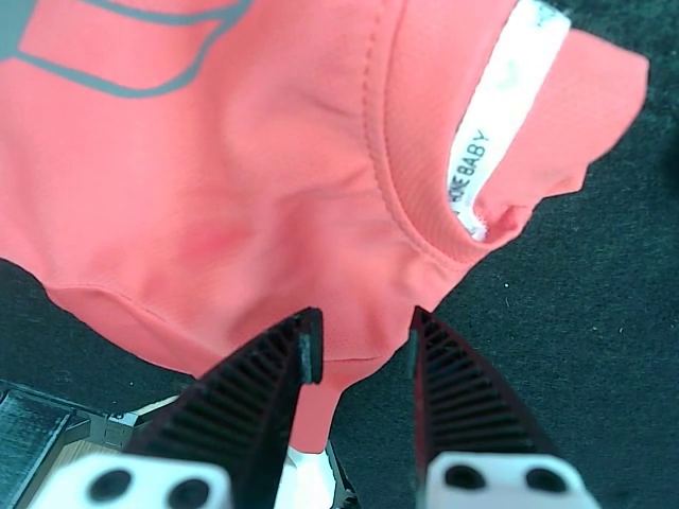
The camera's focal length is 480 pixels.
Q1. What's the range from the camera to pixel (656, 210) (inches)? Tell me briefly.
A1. That's 6.0 inches.

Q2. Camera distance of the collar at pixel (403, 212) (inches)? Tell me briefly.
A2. 5.1 inches.

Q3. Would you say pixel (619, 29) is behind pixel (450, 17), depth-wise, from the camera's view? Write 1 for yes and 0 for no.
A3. 1

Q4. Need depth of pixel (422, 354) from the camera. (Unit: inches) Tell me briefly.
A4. 4.3 inches from the camera.

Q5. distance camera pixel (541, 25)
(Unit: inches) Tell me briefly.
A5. Somewhere near 3.8 inches.

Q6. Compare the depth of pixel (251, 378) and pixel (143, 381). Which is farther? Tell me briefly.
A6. Pixel (143, 381) lies farther out.

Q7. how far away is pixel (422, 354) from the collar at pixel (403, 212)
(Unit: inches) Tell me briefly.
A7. That's roughly 1.6 inches.

